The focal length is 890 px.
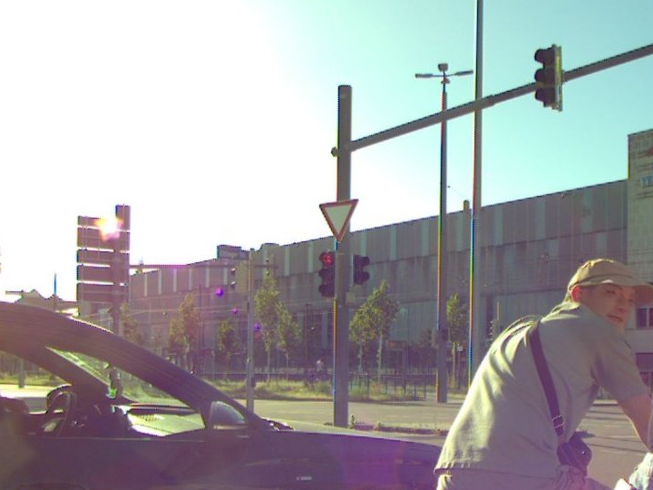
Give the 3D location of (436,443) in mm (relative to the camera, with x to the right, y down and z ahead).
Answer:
(322, 558, 2582)

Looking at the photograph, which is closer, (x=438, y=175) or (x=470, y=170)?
(x=470, y=170)

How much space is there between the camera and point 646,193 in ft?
244

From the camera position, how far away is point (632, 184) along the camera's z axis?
75.3 m

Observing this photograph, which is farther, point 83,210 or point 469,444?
point 83,210

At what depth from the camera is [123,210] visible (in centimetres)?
3354

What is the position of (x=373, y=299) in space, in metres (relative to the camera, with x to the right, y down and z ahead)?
(2.30, 2.69, 44.61)

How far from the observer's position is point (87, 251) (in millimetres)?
32564

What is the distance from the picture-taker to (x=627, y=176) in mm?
75778

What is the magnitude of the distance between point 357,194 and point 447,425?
13.8 meters

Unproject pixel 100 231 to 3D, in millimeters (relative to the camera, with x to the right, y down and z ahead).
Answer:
(-8345, -430, 32884)

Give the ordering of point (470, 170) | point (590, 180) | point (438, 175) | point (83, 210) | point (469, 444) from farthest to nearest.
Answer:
point (590, 180)
point (438, 175)
point (83, 210)
point (470, 170)
point (469, 444)

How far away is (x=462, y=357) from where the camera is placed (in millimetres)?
2582

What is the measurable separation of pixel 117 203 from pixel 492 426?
105ft

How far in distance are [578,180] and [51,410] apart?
79.2 m

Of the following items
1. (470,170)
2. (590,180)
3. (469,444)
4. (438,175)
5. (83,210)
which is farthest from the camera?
(590,180)

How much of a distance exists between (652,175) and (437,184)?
38.7m

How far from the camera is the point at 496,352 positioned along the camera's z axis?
2.65m

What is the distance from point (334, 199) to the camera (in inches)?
650

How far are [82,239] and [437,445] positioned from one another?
3156 centimetres

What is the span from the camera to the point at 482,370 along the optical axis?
8.60ft

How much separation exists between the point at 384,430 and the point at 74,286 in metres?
29.2
